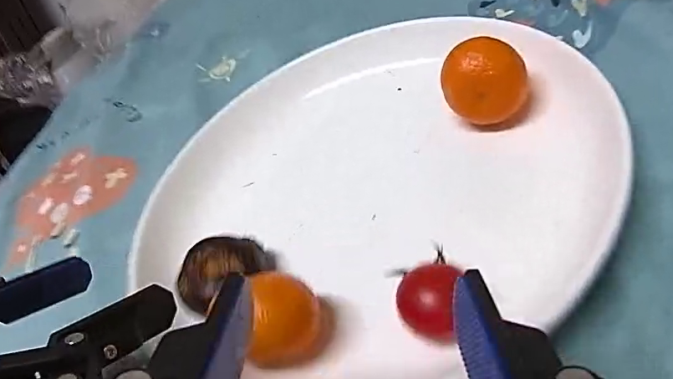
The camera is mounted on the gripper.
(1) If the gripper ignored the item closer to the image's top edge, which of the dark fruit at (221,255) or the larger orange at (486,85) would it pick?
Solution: the dark fruit
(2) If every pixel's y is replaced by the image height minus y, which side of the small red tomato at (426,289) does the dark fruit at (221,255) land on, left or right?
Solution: left
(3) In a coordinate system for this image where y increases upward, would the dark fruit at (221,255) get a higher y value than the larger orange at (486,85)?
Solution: no
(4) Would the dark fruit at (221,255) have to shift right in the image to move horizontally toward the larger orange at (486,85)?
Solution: yes
